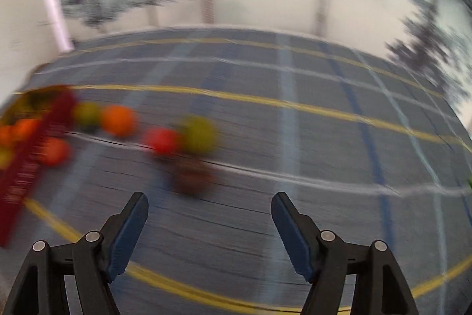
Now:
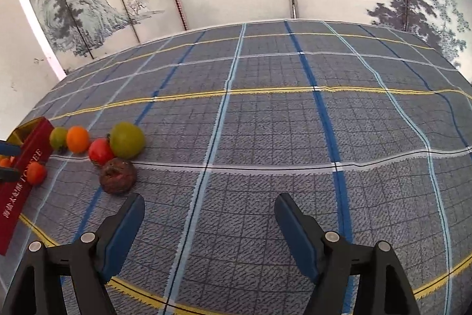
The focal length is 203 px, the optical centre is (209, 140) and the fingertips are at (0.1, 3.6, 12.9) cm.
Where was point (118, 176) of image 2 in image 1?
[202, 178]
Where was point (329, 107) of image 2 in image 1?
[371, 137]
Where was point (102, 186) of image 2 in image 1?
[173, 185]
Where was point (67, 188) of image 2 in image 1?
[109, 179]
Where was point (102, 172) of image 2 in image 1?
[174, 168]
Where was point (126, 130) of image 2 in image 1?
[202, 125]
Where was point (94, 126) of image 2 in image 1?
[140, 109]
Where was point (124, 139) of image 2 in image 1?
[201, 135]
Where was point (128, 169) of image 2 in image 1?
[206, 169]
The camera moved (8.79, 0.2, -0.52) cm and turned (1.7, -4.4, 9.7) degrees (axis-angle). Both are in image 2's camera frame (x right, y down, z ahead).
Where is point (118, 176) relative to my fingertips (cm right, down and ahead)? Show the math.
Match in image 1: (202, 178)
Lens distortion: small
With the camera's turn undone = (202, 178) rotated by (-1.7, 4.4, -9.7) degrees = (225, 184)
Parallax in x = 225 - 118 = 107 px
Pixels from centre = 225 - 209 = 16 px
Depth = (focal length * move right - pixels from centre * move ahead) / parallax = (203 * 8.79 - 16 * (-0.52)) / 107 = (1784.37 - (-8.32)) / 107 = 1792.69 / 107 = 16.8 cm
Right of the camera ~ -8.2 cm
Down from the camera ~ 3.2 cm
From the fingertips = (right, down, depth) - fingertips = (-8.2, 3.2, 16.8) - (0.1, 3.6, 12.9) = (-8.3, -0.4, 3.9) cm
Would closing now pinch that exact spot? no
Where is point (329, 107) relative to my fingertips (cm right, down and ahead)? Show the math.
Match in image 1: (371, 137)
Lens distortion: too large to triangulate
Depth ~ 17.6 cm
Right of the camera ~ 12.0 cm
Down from the camera ~ -3.3 cm
From the fingertips = (right, down, depth) - fingertips = (12.0, -3.3, 17.6) - (0.1, 3.6, 12.9) = (11.9, -6.9, 4.7) cm
Would closing now pinch that exact spot? no
